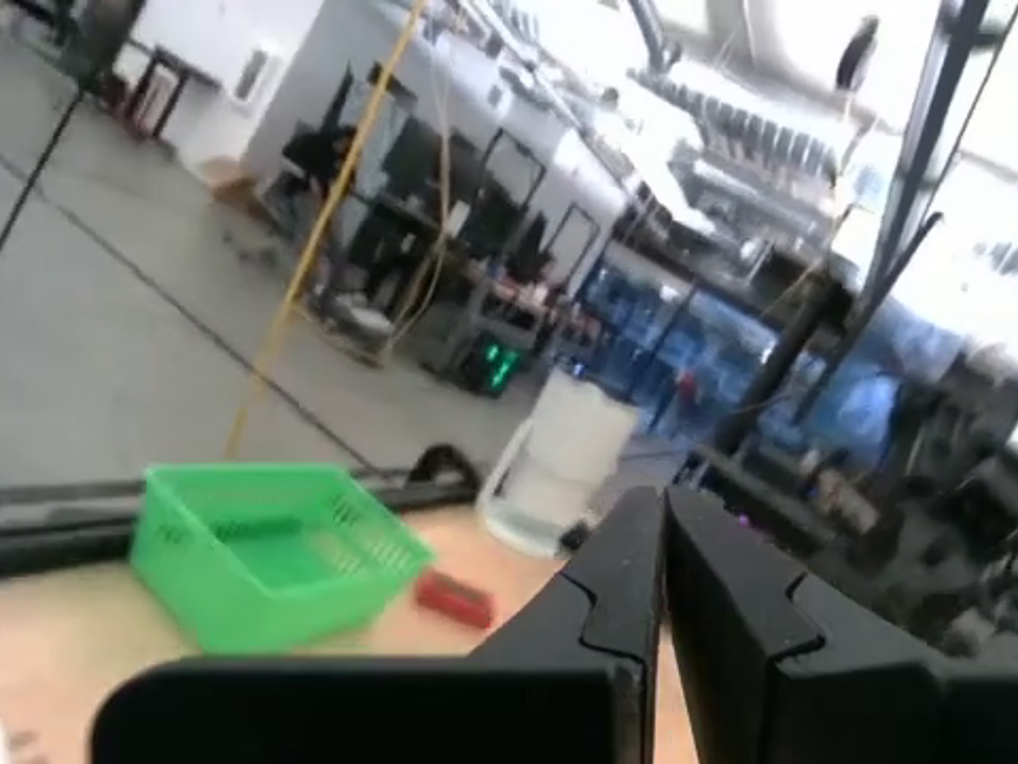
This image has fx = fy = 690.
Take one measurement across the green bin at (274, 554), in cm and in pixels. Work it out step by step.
Real size ≈ 16.9 cm
Opposite edges: (132, 558), (431, 558)
Apparent size = 431 - 132 = 299 px
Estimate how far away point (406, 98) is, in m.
4.35
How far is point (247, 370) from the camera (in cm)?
299.8
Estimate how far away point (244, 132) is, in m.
4.69
